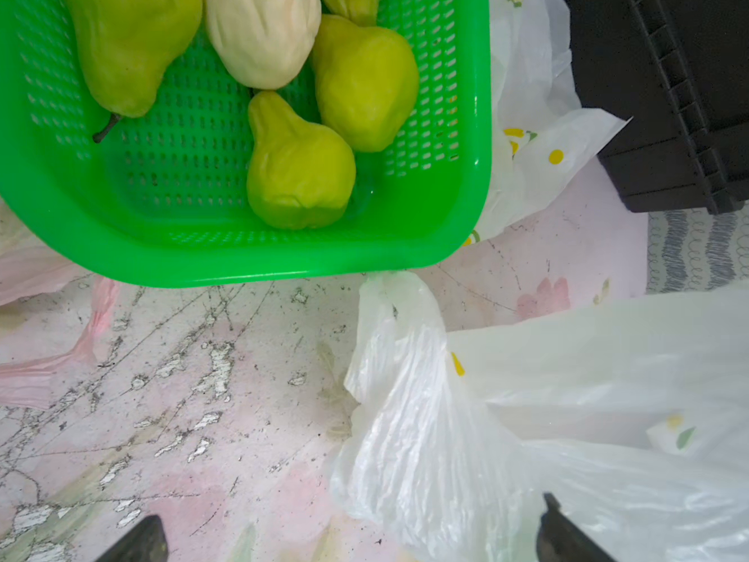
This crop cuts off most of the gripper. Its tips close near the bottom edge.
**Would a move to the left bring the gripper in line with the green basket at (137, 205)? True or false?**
true

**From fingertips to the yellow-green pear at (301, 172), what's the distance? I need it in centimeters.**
19.0 centimeters

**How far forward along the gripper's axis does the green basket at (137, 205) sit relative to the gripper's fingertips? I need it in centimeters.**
18.4 centimeters

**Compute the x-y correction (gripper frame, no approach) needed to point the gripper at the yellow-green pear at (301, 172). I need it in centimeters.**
left: 3.0 centimeters, up: 6.0 centimeters

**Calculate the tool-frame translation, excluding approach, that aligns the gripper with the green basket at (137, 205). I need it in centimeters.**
left: 13.7 centimeters, up: 4.1 centimeters

